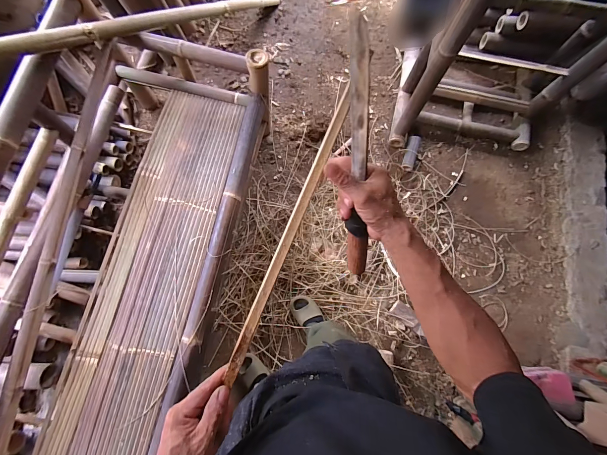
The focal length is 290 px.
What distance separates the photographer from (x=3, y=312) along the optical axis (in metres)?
0.894

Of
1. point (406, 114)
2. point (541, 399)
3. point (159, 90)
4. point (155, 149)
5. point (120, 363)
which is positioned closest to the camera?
point (541, 399)

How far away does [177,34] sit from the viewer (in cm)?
143.5

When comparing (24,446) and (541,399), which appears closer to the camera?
(541,399)

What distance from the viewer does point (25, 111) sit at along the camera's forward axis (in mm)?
910

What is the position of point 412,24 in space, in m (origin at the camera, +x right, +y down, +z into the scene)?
(0.609, -1.132, 1.639)

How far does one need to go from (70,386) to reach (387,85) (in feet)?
6.169

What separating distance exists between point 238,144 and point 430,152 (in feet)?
3.263

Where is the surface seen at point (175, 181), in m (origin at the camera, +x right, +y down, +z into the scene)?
(-0.483, -0.173, 1.112)

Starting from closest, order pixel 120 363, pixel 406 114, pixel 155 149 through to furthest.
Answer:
1. pixel 120 363
2. pixel 155 149
3. pixel 406 114

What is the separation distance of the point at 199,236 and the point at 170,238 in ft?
0.327

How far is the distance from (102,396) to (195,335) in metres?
0.336

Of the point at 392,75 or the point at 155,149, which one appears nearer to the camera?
the point at 155,149

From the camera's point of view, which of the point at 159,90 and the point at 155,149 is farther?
the point at 159,90

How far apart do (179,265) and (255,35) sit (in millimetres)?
1334

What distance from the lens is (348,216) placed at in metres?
0.405

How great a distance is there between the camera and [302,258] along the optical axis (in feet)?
4.484

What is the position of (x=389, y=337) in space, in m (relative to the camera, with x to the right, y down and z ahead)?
(0.390, 0.501, 1.334)

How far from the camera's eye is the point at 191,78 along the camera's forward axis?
1.247 meters

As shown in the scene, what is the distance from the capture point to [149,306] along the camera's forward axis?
1013 mm

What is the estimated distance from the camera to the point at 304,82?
1.581 meters

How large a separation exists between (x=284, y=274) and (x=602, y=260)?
1532mm

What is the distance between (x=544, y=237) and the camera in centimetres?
143.8
